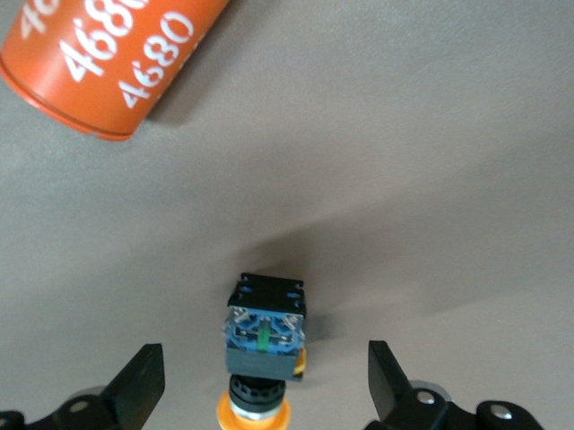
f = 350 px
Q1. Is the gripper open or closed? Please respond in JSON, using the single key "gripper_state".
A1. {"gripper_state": "open"}

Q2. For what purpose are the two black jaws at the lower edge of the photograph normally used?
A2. Grasping and holding objects

Q3. Depth of the spot at pixel column 158, row 258 from the viewer (cm)? Just the number.
A3. 17.3

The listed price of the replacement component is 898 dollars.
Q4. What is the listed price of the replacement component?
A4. The listed price of the replacement component is 898 dollars.

Q5. Tell me how far it is between the spot at pixel column 158, row 258 and the orange-capped button at pixel column 265, row 328. (Unit: cm) Just the number.
A5. 6.4

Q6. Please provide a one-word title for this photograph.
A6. Robotics

